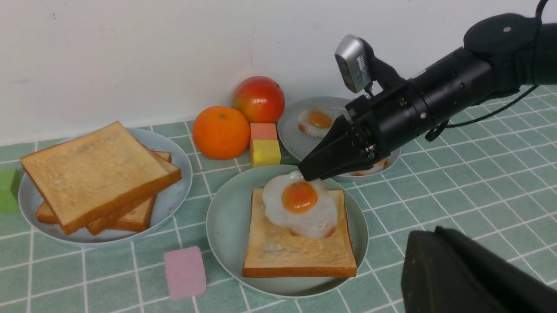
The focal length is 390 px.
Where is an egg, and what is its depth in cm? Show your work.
Location: (300, 204)
Opposite edges: (263, 190), (337, 217)
Apparent size = √((337 − 263)² + (217 − 190)²) = 79 px
Physical size ≈ 8.8 cm
Distance from the camera = focal length × physical size ÷ apparent size = 390 × 8.8 ÷ 79 = 43.4 cm
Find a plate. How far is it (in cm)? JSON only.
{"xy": [226, 226], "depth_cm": 47.2}
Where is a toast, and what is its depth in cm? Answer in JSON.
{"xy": [296, 252], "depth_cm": 40.2}
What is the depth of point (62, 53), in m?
0.461
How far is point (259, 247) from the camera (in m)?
0.412
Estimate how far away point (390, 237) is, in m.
0.497
